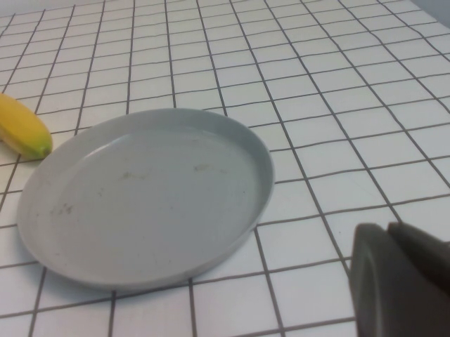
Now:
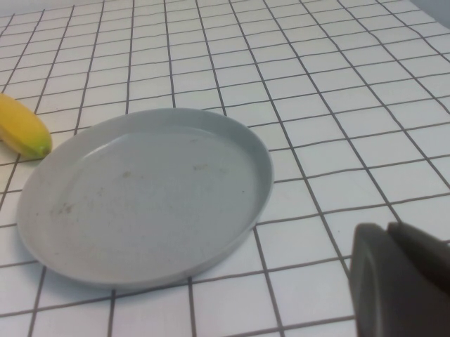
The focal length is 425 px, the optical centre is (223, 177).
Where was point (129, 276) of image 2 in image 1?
[130, 277]
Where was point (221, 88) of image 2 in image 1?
[221, 88]
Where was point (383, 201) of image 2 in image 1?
[384, 202]
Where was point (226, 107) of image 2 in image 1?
[226, 107]
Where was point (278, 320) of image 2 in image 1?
[279, 321]
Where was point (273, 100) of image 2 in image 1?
[274, 100]
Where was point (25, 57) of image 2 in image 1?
[26, 57]
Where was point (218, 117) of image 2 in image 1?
[218, 117]
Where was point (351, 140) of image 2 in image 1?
[352, 140]
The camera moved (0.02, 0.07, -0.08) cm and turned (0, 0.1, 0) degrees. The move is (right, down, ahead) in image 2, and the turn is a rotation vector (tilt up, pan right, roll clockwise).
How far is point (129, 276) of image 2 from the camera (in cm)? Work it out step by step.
In image 1: (130, 277)
Lens distortion: small
Without the rotation = (130, 277) rotated by (0, -0.1, 0) degrees = (129, 277)
Shift in y = 277 - 276 = 1 px, too small to triangulate
Estimated depth: about 28.3 cm
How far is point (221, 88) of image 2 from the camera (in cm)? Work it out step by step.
In image 1: (221, 88)
Lens distortion: small
Without the rotation = (221, 88) rotated by (0, -0.1, 0) degrees = (220, 88)
Shift in x = 220 - 221 = -1 px, too small to triangulate
Estimated depth: about 46.2 cm
